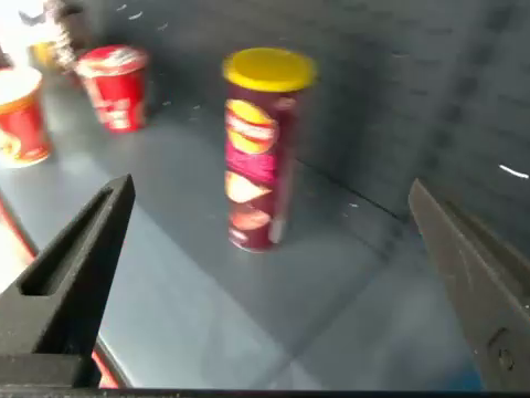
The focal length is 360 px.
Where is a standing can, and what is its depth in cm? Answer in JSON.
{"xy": [262, 144], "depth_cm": 33.4}
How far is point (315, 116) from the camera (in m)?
0.42
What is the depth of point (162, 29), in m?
0.56
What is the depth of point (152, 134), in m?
0.59
